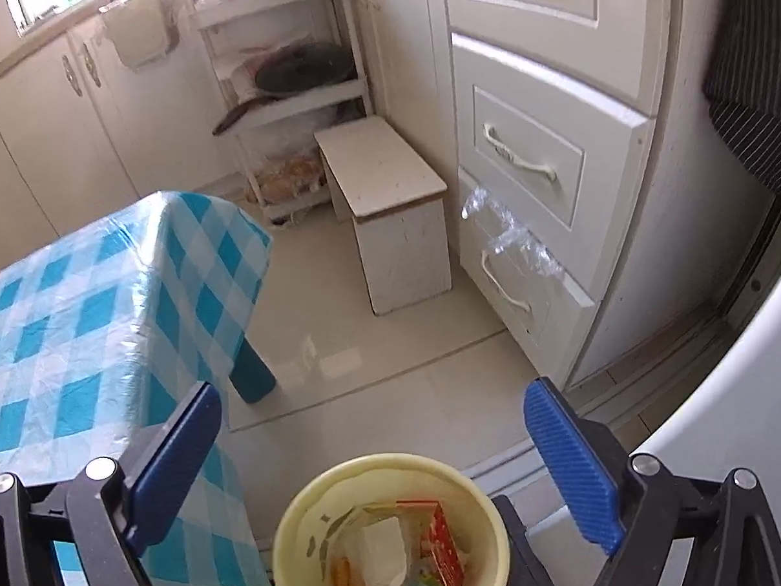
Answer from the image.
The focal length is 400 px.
> I'd like to know the width of the small white stool at (385,187). Give it in cm.
16.6 centimeters
> dist the yellow bin at (371,479) to the small white stool at (385,187), in cm?
47.2 centimeters
> Which is at a greater distance from the camera, the yellow bin at (371,479) or the small white stool at (385,187)?
the small white stool
